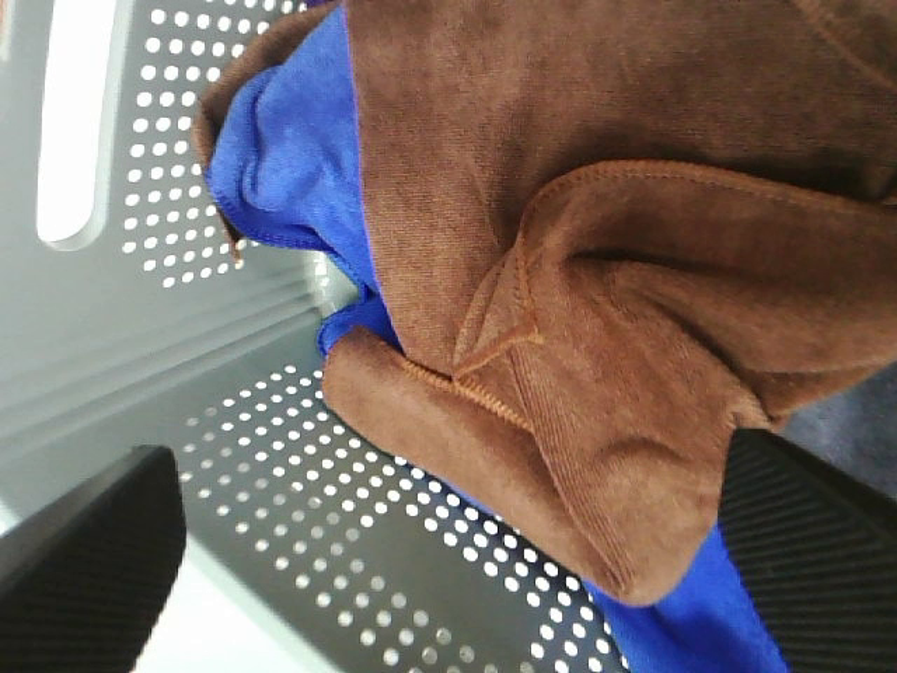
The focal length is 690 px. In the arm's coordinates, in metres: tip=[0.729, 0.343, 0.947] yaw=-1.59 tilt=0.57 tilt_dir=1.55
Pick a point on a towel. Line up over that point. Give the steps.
Towel: pixel (603, 281)
Where the gripper would land: (655, 289)
Offset right in the image ≈ -0.017 m
Offset up in the image ≈ 0.000 m
Image right, in the arm's axes = (cos(yaw), sin(yaw)) = (cos(-1.59), sin(-1.59)) = (-0.019, -1.000)
Image up, in the arm's axes = (-sin(yaw), cos(yaw)) = (1.000, -0.019)
Move = offset right × image right + offset up × image up = -0.017 × (-0.019, -1.000) + 0.000 × (1.000, -0.019) = (0.000, 0.017) m
Target = tip + move = (0.729, 0.343) + (0.000, 0.017) = (0.729, 0.360) m
Distance to move = √(0.000² + 0.017²) = 0.017 m
Already lined up (within 0.02 m)? 0.017 < 0.02, so yes
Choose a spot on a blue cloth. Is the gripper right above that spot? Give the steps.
Blue cloth: pixel (282, 156)
Where the gripper would land: (655, 289)
Offset right in the image ≈ -0.160 m
Offset up in the image ≈ 0.027 m
Image right, in the arm's axes = (cos(yaw), sin(yaw)) = (cos(-1.59), sin(-1.59)) = (-0.019, -1.000)
Image up, in the arm's axes = (-sin(yaw), cos(yaw)) = (1.000, -0.019)
Move = offset right × image right + offset up × image up = -0.160 × (-0.019, -1.000) + 0.027 × (1.000, -0.019) = (0.030, 0.159) m
Target = tip + move = (0.729, 0.343) + (0.030, 0.159) = (0.759, 0.502) m
Distance to move = √(0.030² + 0.159²) = 0.162 m
Lined up (within 0.02 m)? 0.162 ≥ 0.02, so no
